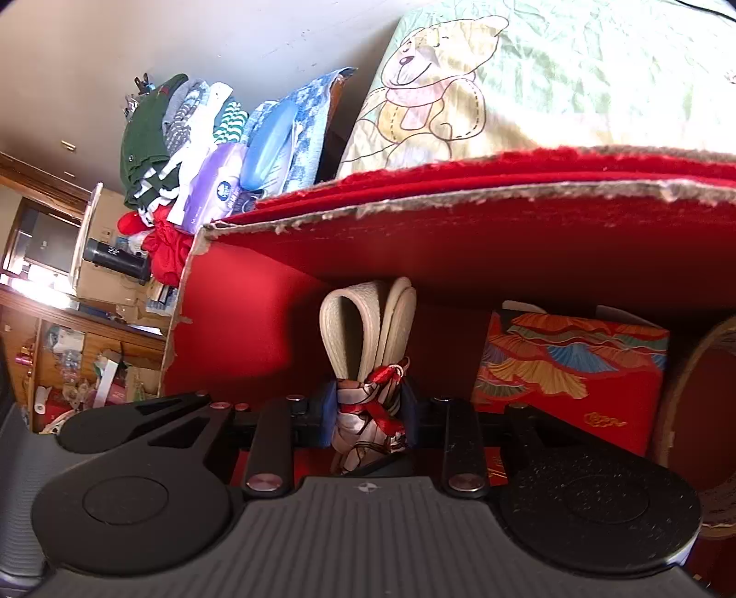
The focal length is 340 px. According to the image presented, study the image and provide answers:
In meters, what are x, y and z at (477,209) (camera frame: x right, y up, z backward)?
(0.025, 0.020, -0.074)

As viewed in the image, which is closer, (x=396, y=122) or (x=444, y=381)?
(x=444, y=381)

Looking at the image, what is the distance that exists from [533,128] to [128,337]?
252.3cm

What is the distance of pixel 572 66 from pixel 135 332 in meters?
2.63

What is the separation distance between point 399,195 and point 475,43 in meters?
0.30

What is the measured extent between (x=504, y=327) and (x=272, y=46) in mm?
612

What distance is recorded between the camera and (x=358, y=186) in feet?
0.31

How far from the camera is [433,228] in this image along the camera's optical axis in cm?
9.1

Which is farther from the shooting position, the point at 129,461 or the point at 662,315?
the point at 662,315

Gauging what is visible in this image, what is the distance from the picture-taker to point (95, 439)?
10.5 cm

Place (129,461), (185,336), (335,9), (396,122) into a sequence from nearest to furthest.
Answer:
(129,461) → (185,336) → (396,122) → (335,9)

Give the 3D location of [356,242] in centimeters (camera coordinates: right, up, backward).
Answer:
(-0.4, 1.9, -12.0)

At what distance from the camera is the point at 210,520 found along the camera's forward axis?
1.68 inches

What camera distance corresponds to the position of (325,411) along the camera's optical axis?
0.10 m

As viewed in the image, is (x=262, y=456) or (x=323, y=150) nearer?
(x=262, y=456)

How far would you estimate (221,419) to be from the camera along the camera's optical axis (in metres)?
0.08

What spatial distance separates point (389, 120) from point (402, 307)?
9.39 inches

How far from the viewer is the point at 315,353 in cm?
22.7

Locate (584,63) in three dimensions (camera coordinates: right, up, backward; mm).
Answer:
(171, 185, -183)

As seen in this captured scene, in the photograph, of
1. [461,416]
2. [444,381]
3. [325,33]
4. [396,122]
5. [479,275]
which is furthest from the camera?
[325,33]

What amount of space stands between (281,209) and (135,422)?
0.376 feet

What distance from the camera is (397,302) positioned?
0.445ft

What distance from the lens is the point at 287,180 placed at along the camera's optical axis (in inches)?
15.81
